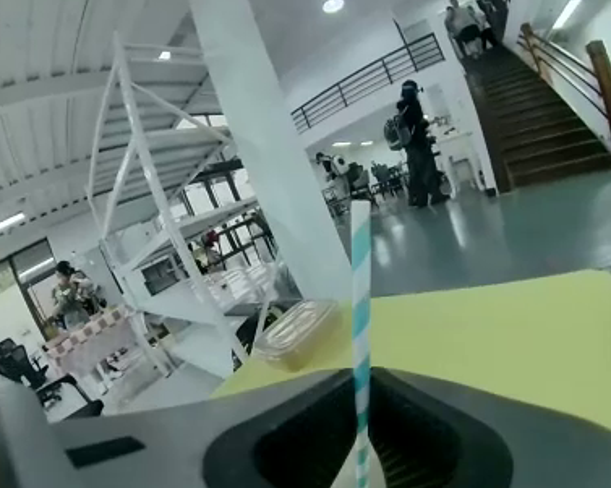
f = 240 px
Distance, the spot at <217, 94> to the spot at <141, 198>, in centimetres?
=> 110.3 centimetres
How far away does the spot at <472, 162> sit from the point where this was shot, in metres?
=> 2.532 metres
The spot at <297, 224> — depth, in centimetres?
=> 122.4 centimetres
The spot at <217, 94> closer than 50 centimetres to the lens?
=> no
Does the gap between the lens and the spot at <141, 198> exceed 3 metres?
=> no
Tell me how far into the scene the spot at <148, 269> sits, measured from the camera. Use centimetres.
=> 501.7 centimetres
